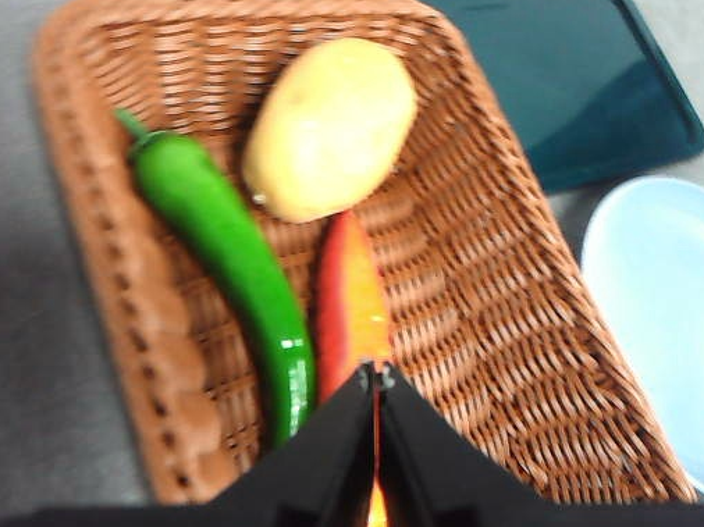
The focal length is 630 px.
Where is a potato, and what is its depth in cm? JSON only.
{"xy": [330, 125], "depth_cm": 25.3}
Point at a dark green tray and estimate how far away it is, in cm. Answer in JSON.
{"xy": [590, 75], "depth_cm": 44.4}
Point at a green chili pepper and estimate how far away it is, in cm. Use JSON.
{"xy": [235, 267], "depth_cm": 24.5}
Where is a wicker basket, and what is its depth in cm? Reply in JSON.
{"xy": [504, 296], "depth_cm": 30.1}
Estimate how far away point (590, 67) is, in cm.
44.8
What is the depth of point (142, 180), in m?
0.245
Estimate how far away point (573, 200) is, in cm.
39.3
